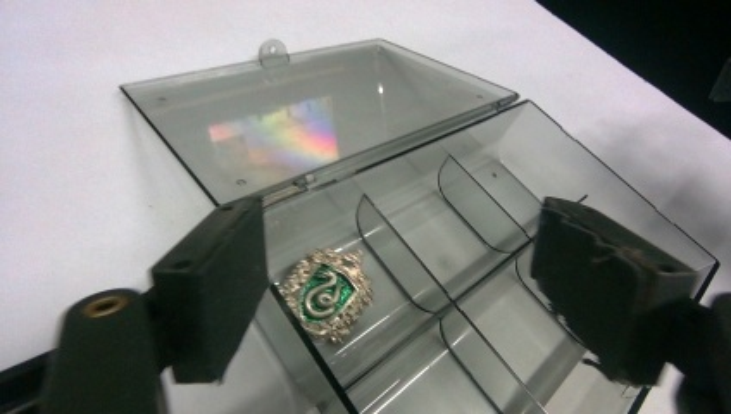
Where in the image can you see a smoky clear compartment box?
(414,250)

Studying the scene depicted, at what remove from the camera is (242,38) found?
0.817 feet

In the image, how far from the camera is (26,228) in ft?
0.47

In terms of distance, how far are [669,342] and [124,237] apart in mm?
175

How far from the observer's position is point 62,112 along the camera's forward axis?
17.8 centimetres

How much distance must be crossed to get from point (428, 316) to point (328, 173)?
0.257ft

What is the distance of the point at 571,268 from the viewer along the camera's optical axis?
8.0 cm

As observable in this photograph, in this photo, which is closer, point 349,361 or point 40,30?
point 349,361

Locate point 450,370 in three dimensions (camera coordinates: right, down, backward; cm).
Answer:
(3.5, 6.7, -15.5)

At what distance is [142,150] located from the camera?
0.18 m

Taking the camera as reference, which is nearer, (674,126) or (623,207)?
(623,207)

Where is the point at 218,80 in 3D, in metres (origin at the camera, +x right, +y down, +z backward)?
(-0.087, -0.075, -0.219)

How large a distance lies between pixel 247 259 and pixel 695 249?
209 mm

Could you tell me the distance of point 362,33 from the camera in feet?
0.97

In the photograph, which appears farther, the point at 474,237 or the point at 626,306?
the point at 474,237

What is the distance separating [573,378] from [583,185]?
103 millimetres

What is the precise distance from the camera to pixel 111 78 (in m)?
0.20

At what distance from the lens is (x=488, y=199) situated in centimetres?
22.1
